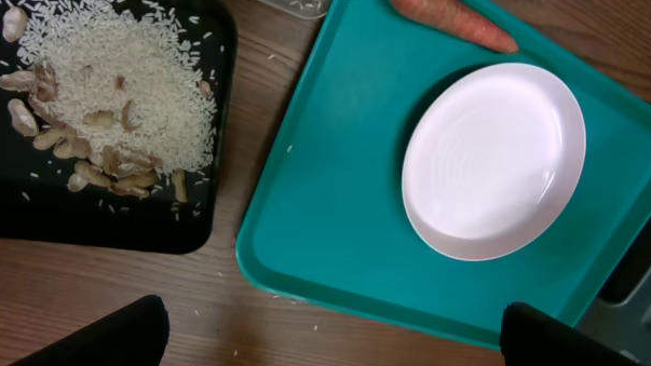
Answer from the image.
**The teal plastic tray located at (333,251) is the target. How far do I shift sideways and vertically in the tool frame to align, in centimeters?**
Left 0.2 centimetres, down 12.8 centimetres

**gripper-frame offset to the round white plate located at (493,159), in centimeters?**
Right 15.2 centimetres, down 4.8 centimetres, forward 24.4 centimetres

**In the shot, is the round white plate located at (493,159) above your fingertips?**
Yes

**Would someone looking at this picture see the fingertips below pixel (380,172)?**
Yes

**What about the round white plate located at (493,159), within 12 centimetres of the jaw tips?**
No

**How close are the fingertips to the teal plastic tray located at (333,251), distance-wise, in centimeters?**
~24.3 centimetres

